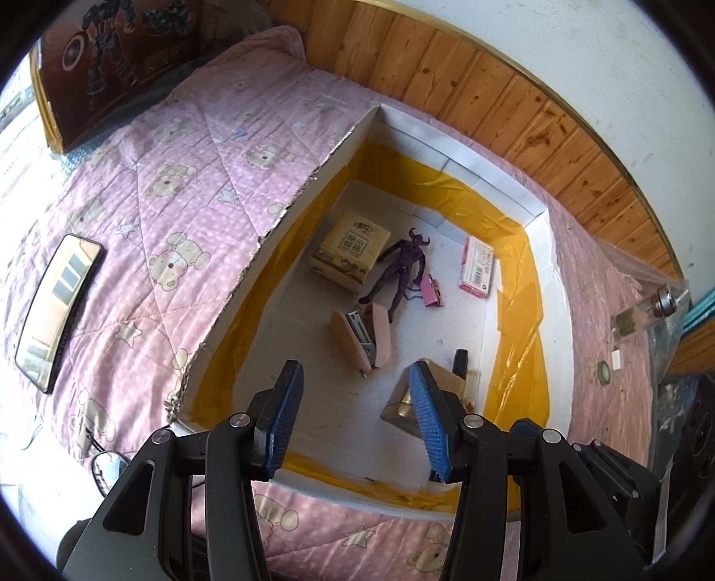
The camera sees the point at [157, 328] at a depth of 19.9 cm.
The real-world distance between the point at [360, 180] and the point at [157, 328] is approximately 27.8 cm.
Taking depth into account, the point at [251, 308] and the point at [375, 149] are 22.6 cm apart.
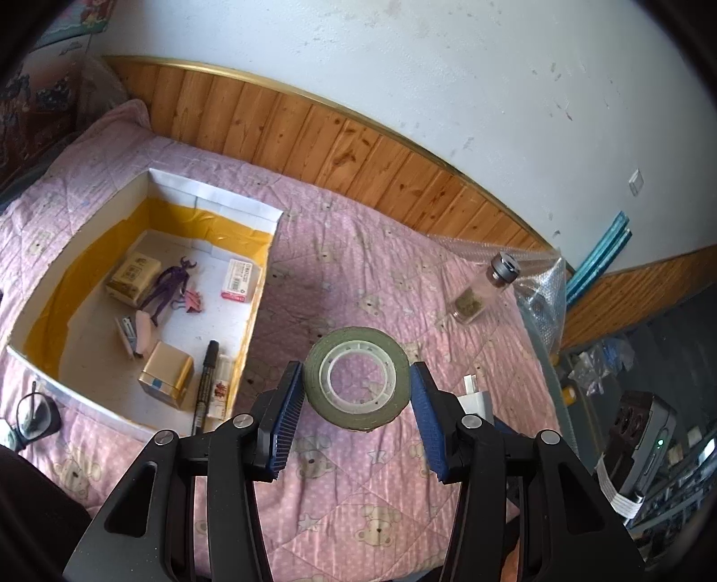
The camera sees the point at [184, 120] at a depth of 52.1 cm.
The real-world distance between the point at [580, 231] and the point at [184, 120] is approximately 135.1 cm.
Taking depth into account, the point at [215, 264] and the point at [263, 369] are 18.6 cm apart.
